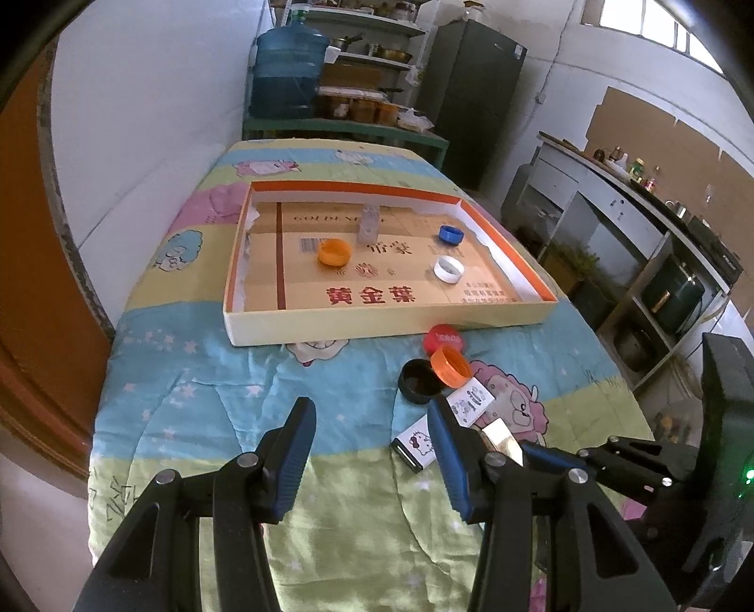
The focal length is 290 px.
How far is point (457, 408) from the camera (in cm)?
17.6
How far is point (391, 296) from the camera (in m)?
0.25
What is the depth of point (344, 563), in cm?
11.1
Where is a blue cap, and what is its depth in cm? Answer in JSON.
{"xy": [448, 234], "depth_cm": 32.2}
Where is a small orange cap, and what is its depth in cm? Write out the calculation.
Location: (451, 368)
Endpoints: (436, 350), (465, 383)
Span in pixels = sqrt((465 - 436)^2 + (383 - 350)^2) = 44 px
Actual span: about 2.9 cm
Depth = focal length * actual span / span in pixels = 290 * 2.9 / 44 = 19.1 cm
